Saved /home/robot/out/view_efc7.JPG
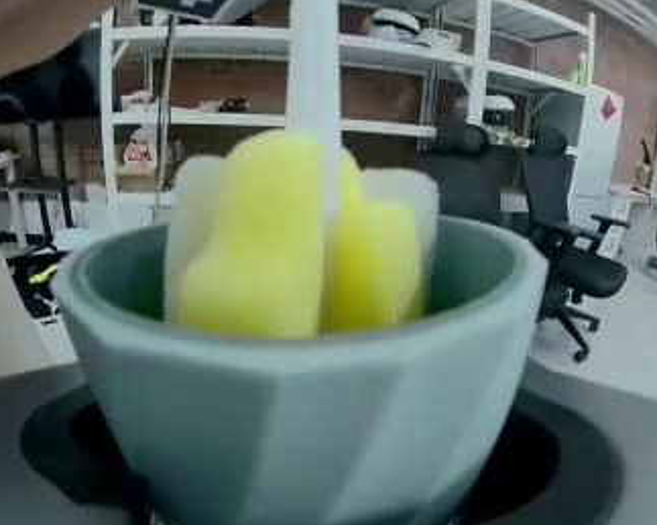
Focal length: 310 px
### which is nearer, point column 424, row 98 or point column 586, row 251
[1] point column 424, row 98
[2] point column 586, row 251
[2]

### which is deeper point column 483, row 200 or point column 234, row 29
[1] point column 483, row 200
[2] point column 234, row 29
[1]

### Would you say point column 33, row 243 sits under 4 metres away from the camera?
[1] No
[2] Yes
[2]

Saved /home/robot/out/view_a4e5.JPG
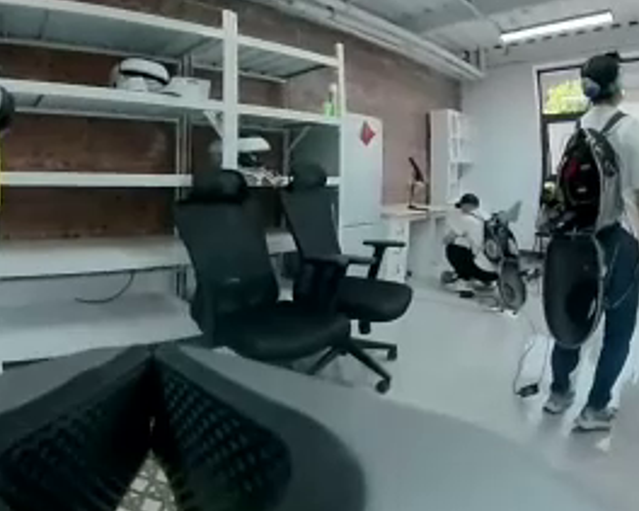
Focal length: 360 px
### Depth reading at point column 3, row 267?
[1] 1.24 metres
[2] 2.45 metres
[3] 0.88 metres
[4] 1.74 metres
[1]

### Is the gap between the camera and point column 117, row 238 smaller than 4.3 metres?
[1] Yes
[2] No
[1]

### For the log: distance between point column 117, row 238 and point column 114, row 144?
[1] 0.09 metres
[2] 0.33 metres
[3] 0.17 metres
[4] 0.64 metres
[4]

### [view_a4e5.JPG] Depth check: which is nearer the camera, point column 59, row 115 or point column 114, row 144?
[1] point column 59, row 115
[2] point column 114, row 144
[1]

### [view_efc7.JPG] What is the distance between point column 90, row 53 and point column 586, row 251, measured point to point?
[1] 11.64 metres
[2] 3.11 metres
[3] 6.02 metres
[2]

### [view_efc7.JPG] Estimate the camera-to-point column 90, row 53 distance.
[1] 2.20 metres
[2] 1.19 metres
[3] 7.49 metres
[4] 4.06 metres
[2]

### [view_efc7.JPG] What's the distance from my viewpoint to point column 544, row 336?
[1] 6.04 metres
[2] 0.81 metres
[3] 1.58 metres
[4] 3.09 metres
[3]

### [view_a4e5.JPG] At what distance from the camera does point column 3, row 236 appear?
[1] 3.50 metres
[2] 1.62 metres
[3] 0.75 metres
[2]

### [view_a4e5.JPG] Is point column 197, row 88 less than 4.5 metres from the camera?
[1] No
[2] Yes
[2]

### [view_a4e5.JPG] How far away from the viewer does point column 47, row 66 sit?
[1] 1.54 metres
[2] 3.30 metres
[1]

